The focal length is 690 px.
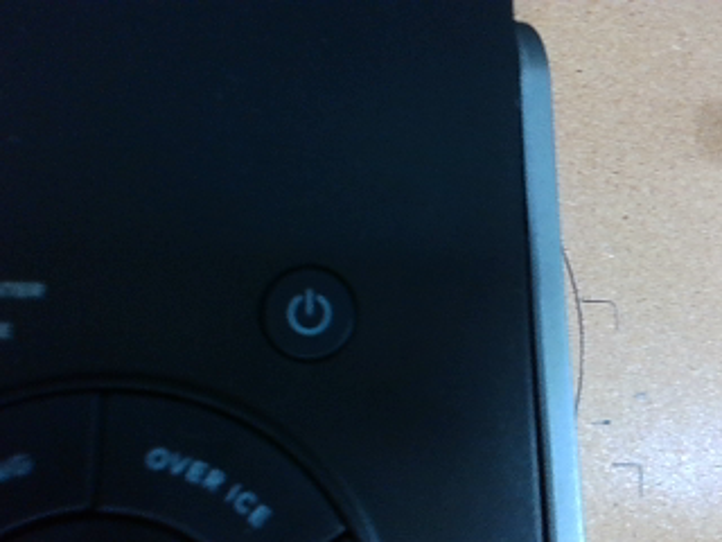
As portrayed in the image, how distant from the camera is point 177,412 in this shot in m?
0.081

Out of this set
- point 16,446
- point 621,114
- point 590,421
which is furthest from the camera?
point 621,114

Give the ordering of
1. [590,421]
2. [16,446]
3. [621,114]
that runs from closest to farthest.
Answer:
[16,446], [590,421], [621,114]

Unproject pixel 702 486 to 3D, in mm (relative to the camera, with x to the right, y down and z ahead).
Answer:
(202, 132, 426)

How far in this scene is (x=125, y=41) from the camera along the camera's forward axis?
0.090 metres

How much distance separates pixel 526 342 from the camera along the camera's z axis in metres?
0.093

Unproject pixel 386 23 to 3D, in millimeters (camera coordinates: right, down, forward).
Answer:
(2, -35, 99)

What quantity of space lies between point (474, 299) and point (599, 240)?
375 mm

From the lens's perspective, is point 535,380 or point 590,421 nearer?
point 535,380

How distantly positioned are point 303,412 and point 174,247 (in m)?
0.026

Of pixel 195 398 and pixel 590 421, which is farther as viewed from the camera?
pixel 590 421

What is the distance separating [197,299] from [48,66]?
0.035 m

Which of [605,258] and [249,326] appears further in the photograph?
[605,258]

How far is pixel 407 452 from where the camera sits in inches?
3.38

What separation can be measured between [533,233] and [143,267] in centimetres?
5.2

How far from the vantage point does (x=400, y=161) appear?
95mm

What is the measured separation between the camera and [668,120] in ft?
1.546

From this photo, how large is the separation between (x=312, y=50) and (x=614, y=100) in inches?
16.36

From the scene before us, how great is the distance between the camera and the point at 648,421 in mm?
427

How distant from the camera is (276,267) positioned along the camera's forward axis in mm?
88

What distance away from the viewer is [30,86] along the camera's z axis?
3.40 inches

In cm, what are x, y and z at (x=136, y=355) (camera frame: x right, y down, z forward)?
(-2.8, 1.0, 8.2)
